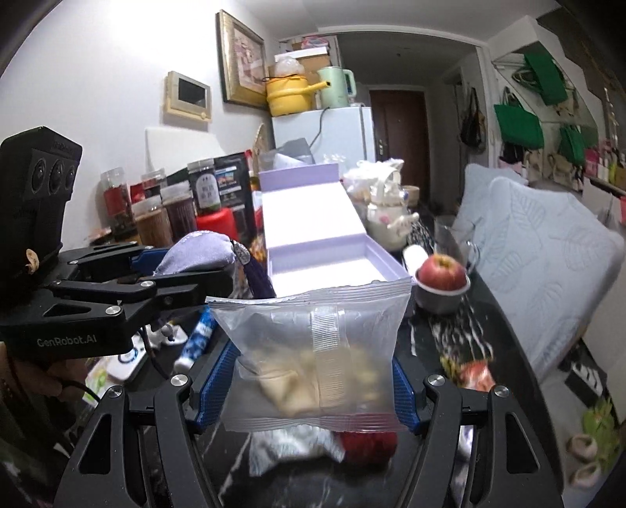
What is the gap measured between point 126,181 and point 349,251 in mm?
559

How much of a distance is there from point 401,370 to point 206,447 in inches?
9.52

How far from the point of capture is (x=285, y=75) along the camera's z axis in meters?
0.897

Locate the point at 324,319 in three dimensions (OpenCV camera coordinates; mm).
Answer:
(6, 21, 93)

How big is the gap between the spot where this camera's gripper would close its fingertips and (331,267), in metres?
0.389

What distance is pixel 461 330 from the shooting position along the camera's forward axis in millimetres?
302

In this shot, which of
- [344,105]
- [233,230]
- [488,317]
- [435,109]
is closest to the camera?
[488,317]

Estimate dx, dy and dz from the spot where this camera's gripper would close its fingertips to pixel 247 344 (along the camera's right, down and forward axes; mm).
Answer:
(-28, -2, -28)

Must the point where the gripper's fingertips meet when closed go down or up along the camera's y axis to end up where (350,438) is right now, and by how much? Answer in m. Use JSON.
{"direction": "down", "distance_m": 0.098}

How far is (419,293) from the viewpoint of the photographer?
34.1cm

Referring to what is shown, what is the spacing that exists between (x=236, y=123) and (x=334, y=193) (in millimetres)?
645

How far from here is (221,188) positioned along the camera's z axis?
547 mm

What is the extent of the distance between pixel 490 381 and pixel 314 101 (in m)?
1.405

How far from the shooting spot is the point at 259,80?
3.161 feet

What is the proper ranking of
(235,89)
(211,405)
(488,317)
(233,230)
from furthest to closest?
1. (235,89)
2. (233,230)
3. (488,317)
4. (211,405)

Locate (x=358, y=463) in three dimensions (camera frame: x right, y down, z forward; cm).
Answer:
(4.1, 15.9, 14.4)

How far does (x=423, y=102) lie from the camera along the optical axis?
9.322ft

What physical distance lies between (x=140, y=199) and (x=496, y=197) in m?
0.877

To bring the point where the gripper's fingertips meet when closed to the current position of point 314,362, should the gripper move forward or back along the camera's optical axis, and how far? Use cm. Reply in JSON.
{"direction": "back", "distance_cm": 3.6}

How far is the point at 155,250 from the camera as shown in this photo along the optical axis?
5.75 inches

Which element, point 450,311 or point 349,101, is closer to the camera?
point 450,311

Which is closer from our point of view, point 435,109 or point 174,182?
point 174,182

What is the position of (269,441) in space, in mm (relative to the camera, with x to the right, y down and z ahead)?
(-34, 154, 170)

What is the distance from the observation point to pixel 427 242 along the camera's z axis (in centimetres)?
58.7

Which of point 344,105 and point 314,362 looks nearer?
point 314,362

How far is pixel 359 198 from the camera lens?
0.633 metres

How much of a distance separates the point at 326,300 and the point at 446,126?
3.690m
